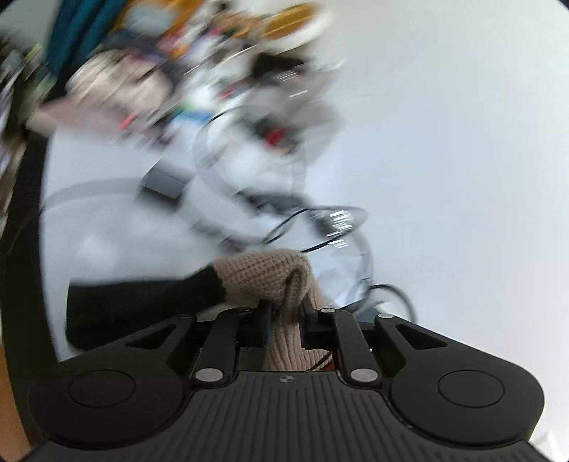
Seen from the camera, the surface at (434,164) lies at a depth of 42.1 cm.
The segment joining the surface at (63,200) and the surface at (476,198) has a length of 60.0 cm.
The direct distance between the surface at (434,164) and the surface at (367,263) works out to 23.7 cm.
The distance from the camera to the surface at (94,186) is 24.0 cm.
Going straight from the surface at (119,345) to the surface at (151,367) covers 1.7 cm.
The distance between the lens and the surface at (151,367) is 5.8 cm.
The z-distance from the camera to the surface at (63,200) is 20.0 cm.
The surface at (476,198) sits 37.8 cm from the camera.
